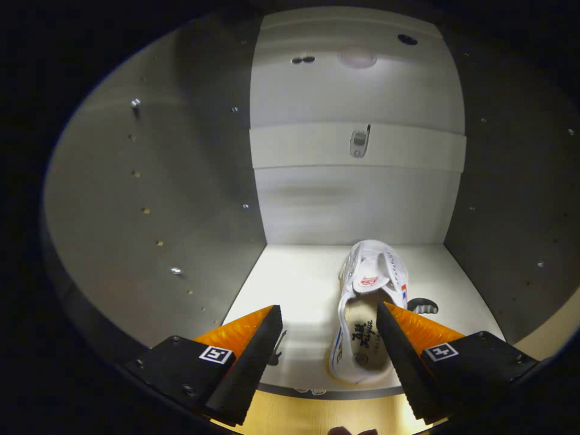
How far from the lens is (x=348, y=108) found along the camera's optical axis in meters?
0.233

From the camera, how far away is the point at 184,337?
131 mm

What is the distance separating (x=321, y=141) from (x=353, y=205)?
0.124 metres

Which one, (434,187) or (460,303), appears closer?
(460,303)

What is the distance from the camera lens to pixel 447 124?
0.197 m

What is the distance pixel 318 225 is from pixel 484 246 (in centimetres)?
26.8

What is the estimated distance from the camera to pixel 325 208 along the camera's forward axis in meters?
0.313

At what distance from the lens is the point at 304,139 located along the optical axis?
268mm

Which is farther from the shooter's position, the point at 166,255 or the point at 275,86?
the point at 275,86

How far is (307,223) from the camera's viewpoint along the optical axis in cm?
33.3

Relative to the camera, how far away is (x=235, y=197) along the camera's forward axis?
0.855ft

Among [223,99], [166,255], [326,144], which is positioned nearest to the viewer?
[166,255]

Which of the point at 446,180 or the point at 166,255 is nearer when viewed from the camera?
the point at 166,255

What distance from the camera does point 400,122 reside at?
0.222 metres

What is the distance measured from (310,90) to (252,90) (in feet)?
0.299

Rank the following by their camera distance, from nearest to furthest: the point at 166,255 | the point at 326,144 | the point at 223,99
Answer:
the point at 166,255, the point at 223,99, the point at 326,144

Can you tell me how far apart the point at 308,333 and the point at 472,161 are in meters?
0.352

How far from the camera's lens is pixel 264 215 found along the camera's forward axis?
34.3 cm

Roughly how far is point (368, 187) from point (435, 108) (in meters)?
0.189

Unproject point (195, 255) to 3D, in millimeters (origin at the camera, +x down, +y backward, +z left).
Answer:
(41, -179, 96)

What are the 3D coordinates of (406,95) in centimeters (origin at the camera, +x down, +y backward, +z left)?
(-21.1, -19.7, -15.5)

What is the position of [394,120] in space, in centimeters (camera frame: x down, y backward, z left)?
(-16.4, -22.3, -14.0)

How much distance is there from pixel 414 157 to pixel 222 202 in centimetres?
27.4
